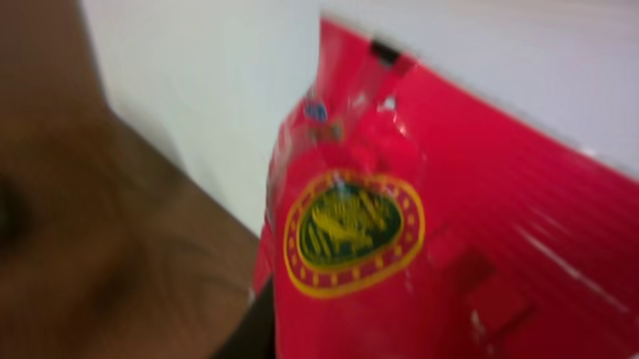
What depth does the camera see the surface at (198,265) at?
1. 446 mm
2. 641 mm
Answer:
1
What's the additional depth of the surface at (177,219) compared with the surface at (35,296)?
1. 202 mm
2. 126 mm
3. 79 mm
4. 323 mm
Answer:
2
What's the depth of the surface at (117,253) in this frame?
1. 101 mm
2. 451 mm
3. 213 mm
Answer:
2
depth check: the surface at (174,119) vs the surface at (243,272), which is farther
1. the surface at (174,119)
2. the surface at (243,272)
Answer:
1
